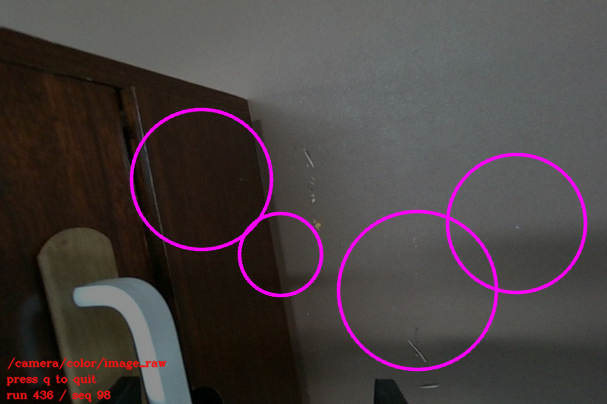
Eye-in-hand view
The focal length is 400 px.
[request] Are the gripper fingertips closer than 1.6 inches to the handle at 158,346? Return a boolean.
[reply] false
